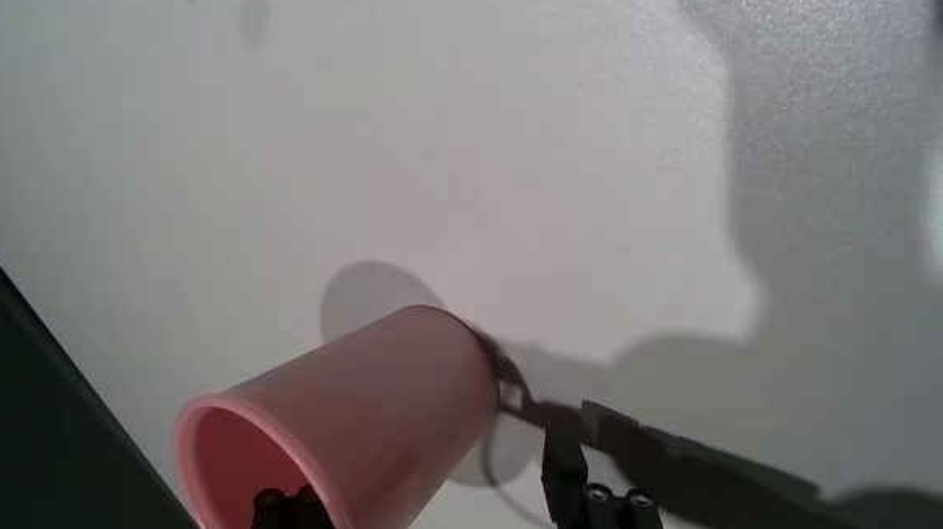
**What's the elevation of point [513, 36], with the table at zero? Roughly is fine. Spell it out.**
zero centimetres

